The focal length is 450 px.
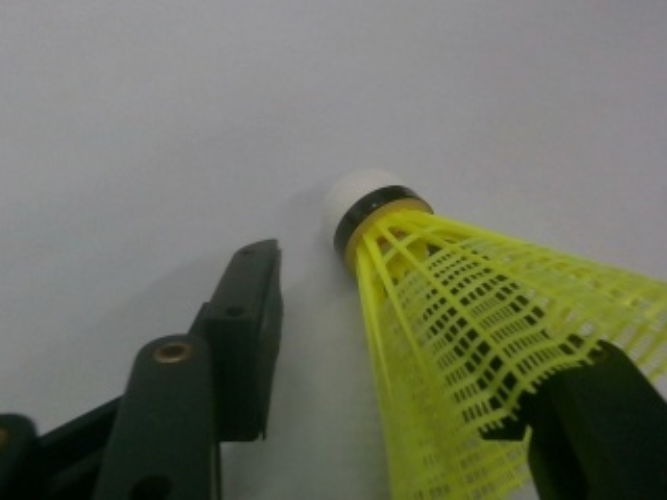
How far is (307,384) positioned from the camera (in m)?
0.112

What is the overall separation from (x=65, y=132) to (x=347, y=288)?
0.102 metres

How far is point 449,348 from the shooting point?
73mm

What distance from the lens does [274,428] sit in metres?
0.105

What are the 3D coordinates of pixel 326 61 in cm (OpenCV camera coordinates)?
(-0.3, -7.8, 18.6)

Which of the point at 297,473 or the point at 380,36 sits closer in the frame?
the point at 297,473

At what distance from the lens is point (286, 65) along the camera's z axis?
179 mm

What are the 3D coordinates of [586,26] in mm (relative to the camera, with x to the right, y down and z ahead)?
(135, -120, 248)

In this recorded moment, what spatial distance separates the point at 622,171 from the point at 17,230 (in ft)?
0.696

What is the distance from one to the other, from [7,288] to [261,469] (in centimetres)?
7.7

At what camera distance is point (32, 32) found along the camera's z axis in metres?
0.160

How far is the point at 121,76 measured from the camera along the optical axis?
15.7cm

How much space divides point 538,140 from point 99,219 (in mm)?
164

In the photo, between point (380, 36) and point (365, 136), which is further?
point (380, 36)

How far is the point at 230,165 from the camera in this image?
14.5 centimetres

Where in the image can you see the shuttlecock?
[495, 313]

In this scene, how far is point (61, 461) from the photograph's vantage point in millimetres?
60
